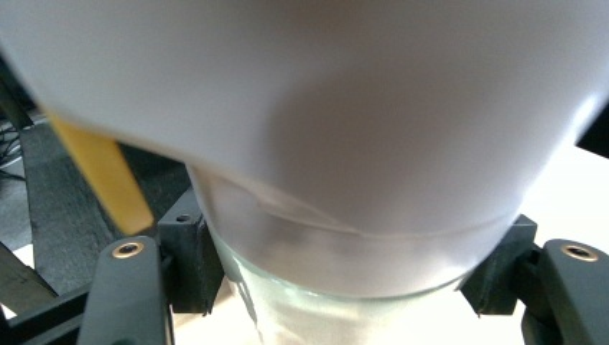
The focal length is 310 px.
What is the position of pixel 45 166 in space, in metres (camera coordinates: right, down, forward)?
(-0.179, -0.005, 0.214)

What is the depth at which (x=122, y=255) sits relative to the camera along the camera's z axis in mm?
67

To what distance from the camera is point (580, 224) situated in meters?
0.35

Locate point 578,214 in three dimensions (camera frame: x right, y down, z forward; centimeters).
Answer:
(31.8, 4.9, 35.9)

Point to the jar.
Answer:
(345, 144)

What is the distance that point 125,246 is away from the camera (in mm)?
71

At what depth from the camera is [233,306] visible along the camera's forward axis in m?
0.29

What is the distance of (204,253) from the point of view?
77mm

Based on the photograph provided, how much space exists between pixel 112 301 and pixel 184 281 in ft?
0.07

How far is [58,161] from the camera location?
21.7 cm

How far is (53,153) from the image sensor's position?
22.4cm

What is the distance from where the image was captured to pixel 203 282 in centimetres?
7.7
